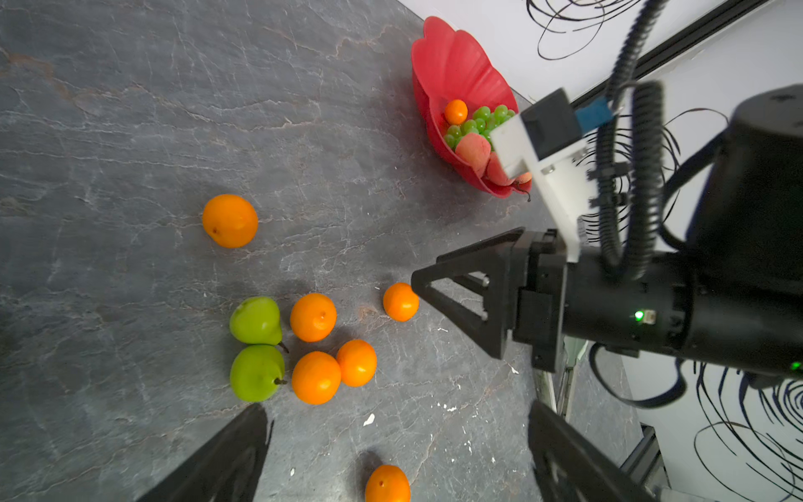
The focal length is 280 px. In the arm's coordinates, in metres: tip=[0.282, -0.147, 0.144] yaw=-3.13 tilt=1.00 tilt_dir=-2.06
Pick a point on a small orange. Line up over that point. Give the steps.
Small orange: pixel (230, 218)
Where the gripper would land: (277, 393)
Offset right in the picture ≈ -0.052 m
Offset up in the picture ≈ 0.100 m
Picture right, in the arm's axes = (cos(yaw), sin(yaw)) = (cos(-3.13), sin(-3.13)) = (-1.000, -0.012)
Picture up, in the arm's axes = (-sin(yaw), cos(yaw)) = (0.012, -1.000)
Move = offset right × picture right + offset up × picture up = -0.052 × (-1.000, -0.012) + 0.100 × (0.012, -1.000) = (0.053, -0.099) m
Target = tip + move = (0.282, -0.147) + (0.053, -0.099) = (0.335, -0.246) m
Distance to move = √(0.053² + (-0.099)²) = 0.112 m
Lined up before moving (within 0.02 m)? 0.112 ≥ 0.02, so no
